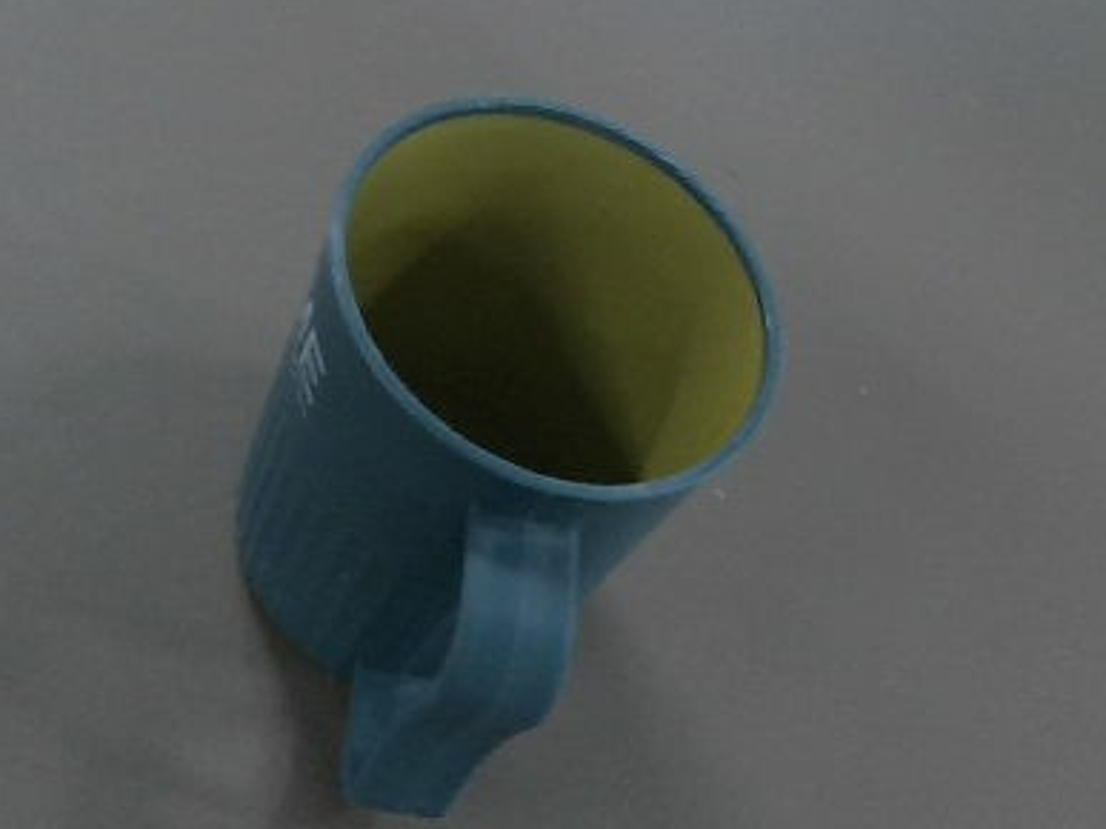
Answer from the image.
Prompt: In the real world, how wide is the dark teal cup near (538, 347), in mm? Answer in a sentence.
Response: From the image, the width of the dark teal cup near (538, 347) is estimated at 65 millimetres.

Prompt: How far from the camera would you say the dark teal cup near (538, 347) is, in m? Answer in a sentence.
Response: Measured from the camera, the dark teal cup near (538, 347) is 0.278 metres away.

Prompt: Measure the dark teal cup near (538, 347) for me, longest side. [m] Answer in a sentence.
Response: The physical length of the dark teal cup near (538, 347) comes to roughly 0.116 metres.

